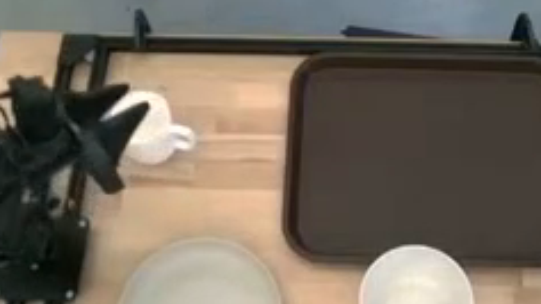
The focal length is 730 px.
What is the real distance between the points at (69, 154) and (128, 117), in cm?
7.3
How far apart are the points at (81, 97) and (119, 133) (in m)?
0.066
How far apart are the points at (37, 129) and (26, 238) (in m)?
0.238
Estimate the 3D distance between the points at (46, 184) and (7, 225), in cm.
17.1
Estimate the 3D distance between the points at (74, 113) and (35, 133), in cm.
9.2
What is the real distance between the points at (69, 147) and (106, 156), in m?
0.067
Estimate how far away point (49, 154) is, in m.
0.765
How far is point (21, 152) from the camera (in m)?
0.751
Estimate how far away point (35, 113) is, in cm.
72.7
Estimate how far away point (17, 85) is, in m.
0.738
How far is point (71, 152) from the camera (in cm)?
78.0
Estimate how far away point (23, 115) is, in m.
0.747
